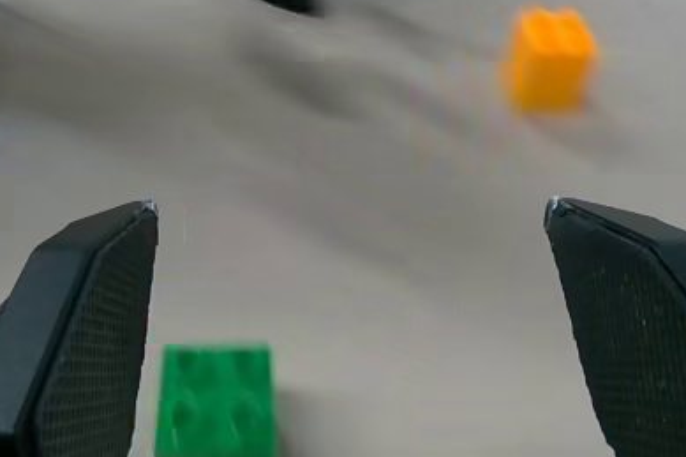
Between the yellow-orange cube at column 549, row 66 and the green cube at column 216, row 433, the more distant from the lens is the yellow-orange cube.
